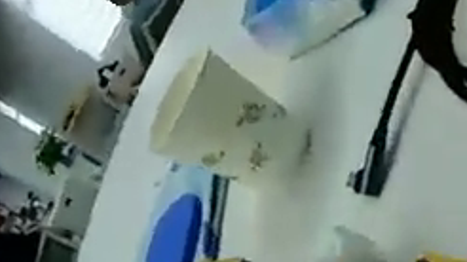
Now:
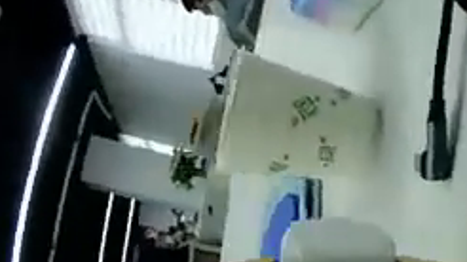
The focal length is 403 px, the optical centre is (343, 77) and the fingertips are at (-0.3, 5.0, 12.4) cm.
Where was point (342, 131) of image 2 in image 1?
[275, 142]
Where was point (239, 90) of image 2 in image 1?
[198, 82]
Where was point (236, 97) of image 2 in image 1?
[193, 88]
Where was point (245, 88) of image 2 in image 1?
[203, 81]
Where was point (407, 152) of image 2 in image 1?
[335, 170]
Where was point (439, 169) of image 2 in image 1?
[372, 186]
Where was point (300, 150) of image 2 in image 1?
[236, 151]
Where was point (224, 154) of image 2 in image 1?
[146, 141]
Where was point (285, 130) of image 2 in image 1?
[228, 129]
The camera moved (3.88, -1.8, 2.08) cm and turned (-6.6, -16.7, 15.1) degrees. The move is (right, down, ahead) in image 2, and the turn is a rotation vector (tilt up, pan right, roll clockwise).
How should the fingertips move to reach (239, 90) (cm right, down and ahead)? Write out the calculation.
In image 1: (198, 82)
Lens distortion: small
Without the rotation = (198, 82) rotated by (6.6, 16.7, -15.1) degrees = (320, 57)
Parallax in x = 320 - 239 = 81 px
Pixels from centre = 320 - 343 = -23 px
Depth = (focal length * move right - pixels from centre * move ahead) / parallax = (403 * 3.88 - (-23) * 2.08) / 81 = (1563.64 - (-47.84)) / 81 = 1611.48 / 81 = 19.9 cm
Right of the camera = (x - centre x) * depth / focal length = (239 - 343) * 19.9 / 403 = -5.1 cm
Down from the camera = (y - centre y) * depth / focal length = (90 - 77) * 19.9 / 403 = 0.6 cm
Offset = (right, down, depth) - fingertips = (-5.1, 0.6, 19.9) - (-0.3, 5.0, 12.4) = (-4.8, -4.4, 7.5) cm
Is that point where the fingertips would close? no
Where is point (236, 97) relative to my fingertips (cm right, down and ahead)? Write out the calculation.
In image 1: (193, 88)
Lens distortion: small
Without the rotation = (193, 88) rotated by (6.6, 16.7, -15.1) degrees = (317, 64)
Parallax in x = 317 - 236 = 81 px
Pixels from centre = 317 - 343 = -26 px
Depth = (focal length * move right - pixels from centre * move ahead) / parallax = (403 * 3.88 - (-26) * 2.08) / 81 = (1563.64 - (-54.08)) / 81 = 1617.72 / 81 = 20.0 cm
Right of the camera = (x - centre x) * depth / focal length = (236 - 343) * 20.0 / 403 = -5.3 cm
Down from the camera = (y - centre y) * depth / focal length = (97 - 77) * 20.0 / 403 = 1.0 cm
Offset = (right, down, depth) - fingertips = (-5.3, 1.0, 20.0) - (-0.3, 5.0, 12.4) = (-5.0, -4.0, 7.6) cm
Is that point where the fingertips would close? no
